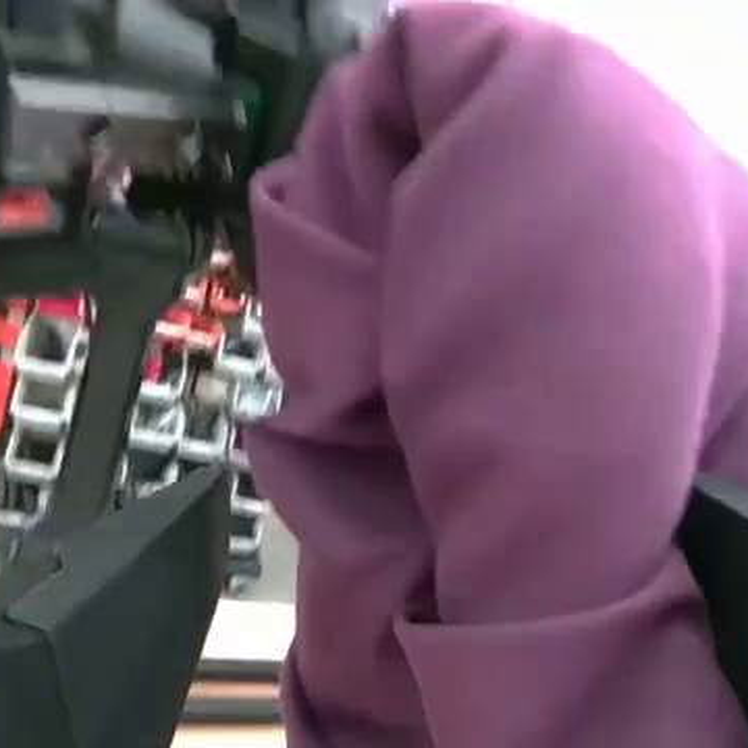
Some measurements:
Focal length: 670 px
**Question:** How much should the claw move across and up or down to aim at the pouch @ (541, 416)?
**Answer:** right: 0.4in / up: 0.9in

